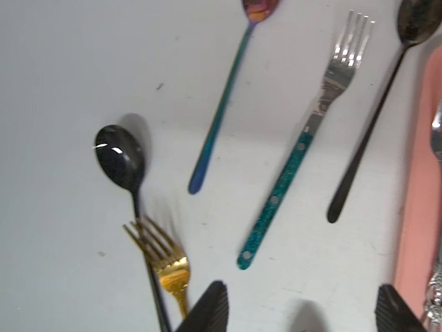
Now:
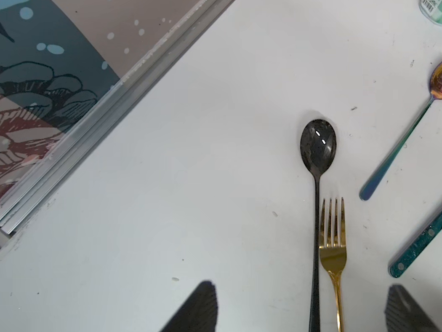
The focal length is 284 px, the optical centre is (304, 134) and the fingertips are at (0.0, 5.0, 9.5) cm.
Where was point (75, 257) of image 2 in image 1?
out of view
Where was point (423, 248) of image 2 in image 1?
[269, 223]
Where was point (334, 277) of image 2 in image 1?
[178, 297]
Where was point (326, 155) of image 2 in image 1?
[128, 166]
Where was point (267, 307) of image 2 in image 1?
out of view
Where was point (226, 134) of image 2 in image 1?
[27, 186]
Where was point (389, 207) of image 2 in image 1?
[227, 188]
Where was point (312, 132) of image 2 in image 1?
[100, 146]
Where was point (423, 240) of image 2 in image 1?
[267, 213]
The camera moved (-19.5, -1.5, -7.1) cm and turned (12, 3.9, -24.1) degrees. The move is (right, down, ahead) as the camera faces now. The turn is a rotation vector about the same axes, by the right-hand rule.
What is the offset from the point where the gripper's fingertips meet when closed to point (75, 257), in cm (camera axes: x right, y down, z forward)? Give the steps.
Same point in image 1: out of view, so can't triangulate
Estimated depth ≈ 25.4 cm
Right of the camera ≈ -20.5 cm
Down from the camera ≈ 10.4 cm
Offset = (right, down, depth) - fingertips = (-20.5, 10.4, 25.4) - (0.0, 5.0, 9.5) = (-20.5, 5.4, 15.9) cm
Would the fingertips close on that exact spot? no
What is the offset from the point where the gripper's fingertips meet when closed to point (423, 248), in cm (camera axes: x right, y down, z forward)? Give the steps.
Same point in image 1: (269, 223)
Lens distortion: small
With the camera's turn undone = (269, 223) rotated by (-12, -3.9, 24.1) degrees = (196, 265)
Parallax in x = 196 - 423 = -227 px
Pixels from centre = 196 - 304 = -108 px
Depth = (focal length × move right - pixels from centre × move ahead) / parallax = (284 × (-19.5) - (-108) × (-7.1)) / (-227) = (-5538 - 766.8) / (-227) = -6304.8 / (-227) = 27.8 cm
Right of the camera ≈ 11.7 cm
Down from the camera ≈ 10.5 cm
Offset = (right, down, depth) - fingertips = (11.7, 10.5, 27.8) - (0.0, 5.0, 9.5) = (11.7, 5.5, 18.3) cm
Would the fingertips close on that exact spot? no
